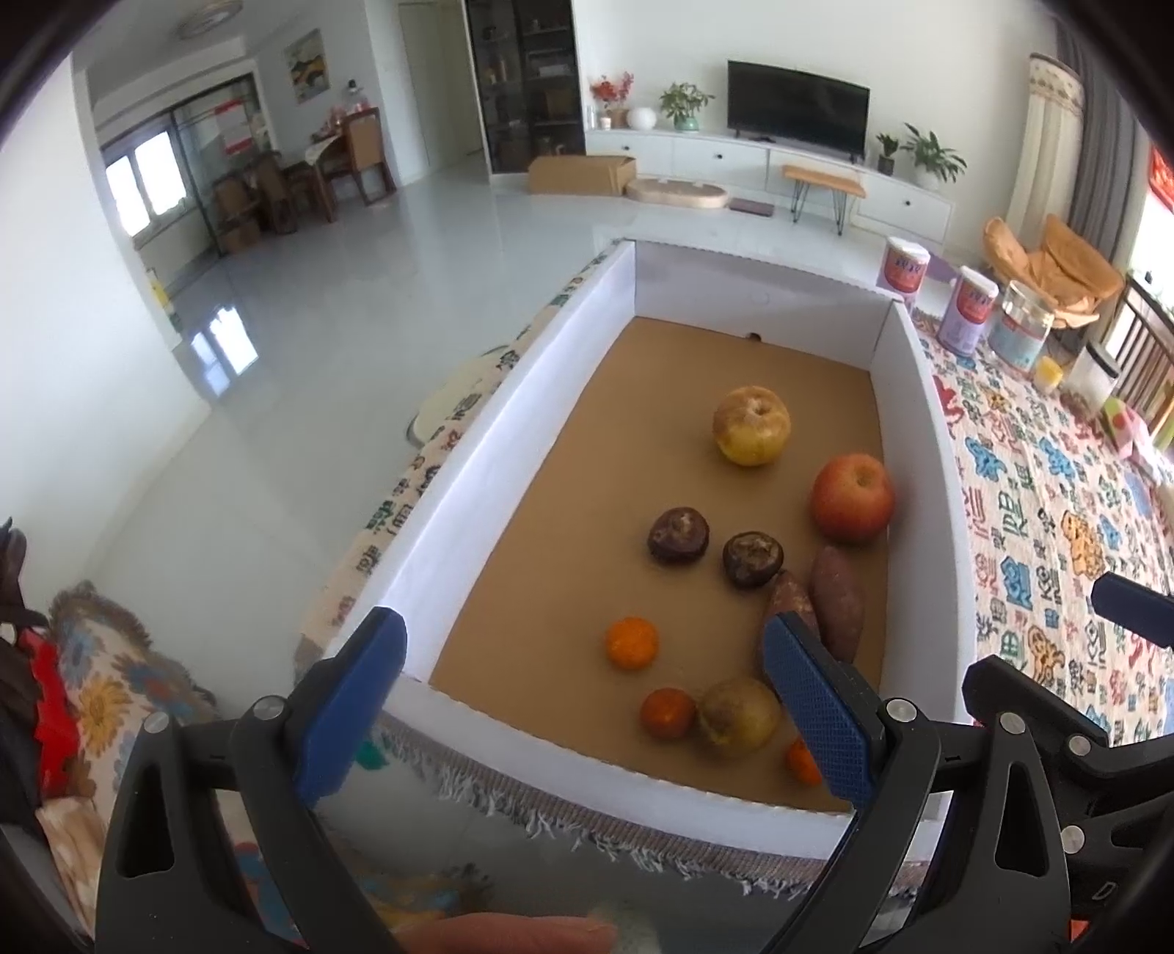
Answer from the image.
> If this photo were flipped vertically, which side would the red apple at <853, 498> be on, right or left?
right
> The red apple at <853, 498> should sit in the middle of the final image. Adding canvas is not allowed, only trimming: which side, left or right?
left
